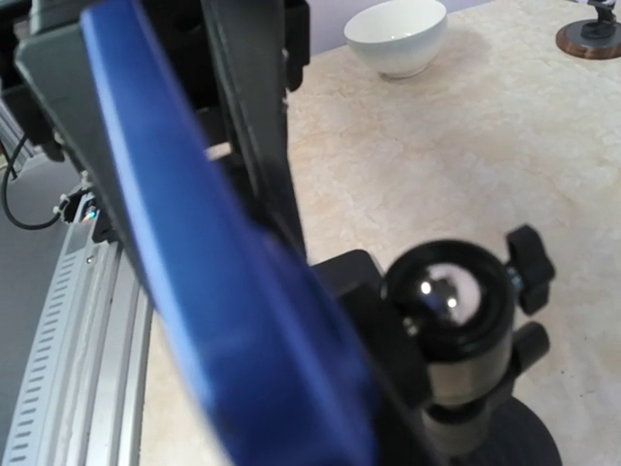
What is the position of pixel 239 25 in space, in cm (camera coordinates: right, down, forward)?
(-1.7, -5.2, 11.8)

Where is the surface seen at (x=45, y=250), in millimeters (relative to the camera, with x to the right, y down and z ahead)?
(-308, 21, 545)

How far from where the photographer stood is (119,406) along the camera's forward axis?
360 millimetres

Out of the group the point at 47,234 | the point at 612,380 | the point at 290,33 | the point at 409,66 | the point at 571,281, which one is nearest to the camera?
the point at 290,33

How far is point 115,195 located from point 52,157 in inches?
3.04

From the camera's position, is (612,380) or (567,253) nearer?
(612,380)

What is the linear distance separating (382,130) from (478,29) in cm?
23.5

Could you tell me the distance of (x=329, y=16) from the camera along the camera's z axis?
27.19 inches

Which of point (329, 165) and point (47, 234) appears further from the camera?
point (47, 234)

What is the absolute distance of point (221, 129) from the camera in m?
0.173

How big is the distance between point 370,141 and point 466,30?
9.82 inches

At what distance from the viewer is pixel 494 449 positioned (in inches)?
9.83

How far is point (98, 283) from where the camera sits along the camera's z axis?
0.468 meters

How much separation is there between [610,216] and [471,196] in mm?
113

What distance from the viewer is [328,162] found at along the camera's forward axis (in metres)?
0.493

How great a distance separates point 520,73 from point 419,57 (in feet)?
0.370

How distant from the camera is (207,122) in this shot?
0.168m

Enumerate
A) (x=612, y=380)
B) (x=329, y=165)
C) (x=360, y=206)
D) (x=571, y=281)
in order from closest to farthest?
(x=612, y=380)
(x=571, y=281)
(x=360, y=206)
(x=329, y=165)

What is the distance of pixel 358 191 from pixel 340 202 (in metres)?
0.020

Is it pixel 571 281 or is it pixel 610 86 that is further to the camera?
pixel 610 86

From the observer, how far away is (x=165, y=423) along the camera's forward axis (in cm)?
33.7

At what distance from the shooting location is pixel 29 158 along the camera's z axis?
753 millimetres

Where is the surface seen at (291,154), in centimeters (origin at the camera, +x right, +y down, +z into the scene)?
(-1.5, -8.3, 52.4)
